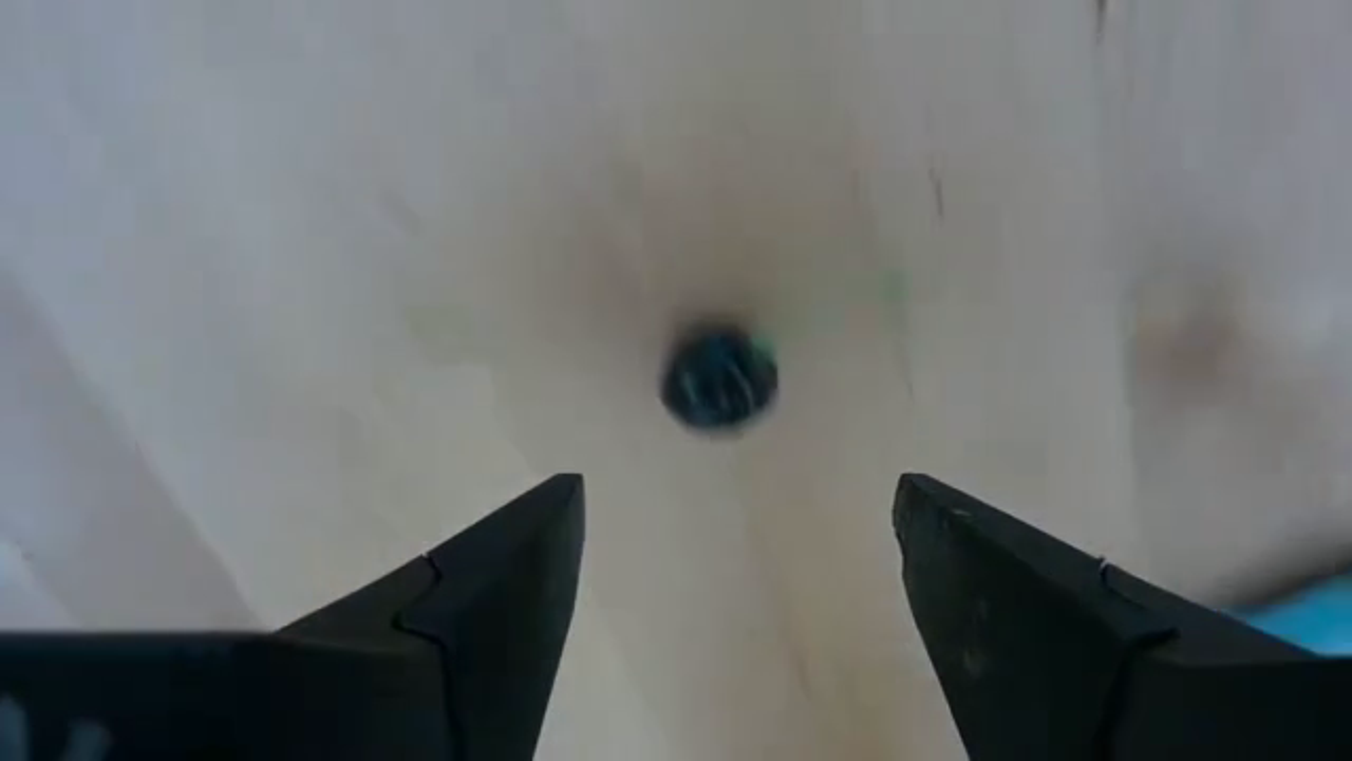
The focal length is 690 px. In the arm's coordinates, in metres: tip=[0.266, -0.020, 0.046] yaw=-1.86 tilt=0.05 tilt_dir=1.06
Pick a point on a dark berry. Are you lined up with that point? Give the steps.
Dark berry: pixel (719, 381)
Going straight down, the gripper lands at: (737, 391)
Error right in the image: about -0.004 m
Error up in the image: about 0.002 m
Image right, in the arm's axes = (cos(yaw), sin(yaw)) = (cos(-1.86), sin(-1.86)) = (-0.285, -0.958)
Image up, in the arm's axes = (-sin(yaw), cos(yaw)) = (0.958, -0.285)
Move = error right * image right + error up * image up = -0.004 * (-0.285, -0.958) + 0.002 * (0.958, -0.285) = (0.003, 0.003) m
New position = tip + move = (0.266, -0.020) + (0.003, 0.003) = (0.269, -0.017) m
Distance to move = sqrt(0.003^2 + 0.003^2) = 0.004 m
Lined up (within 0.02 m)? 0.004 < 0.02, so yes
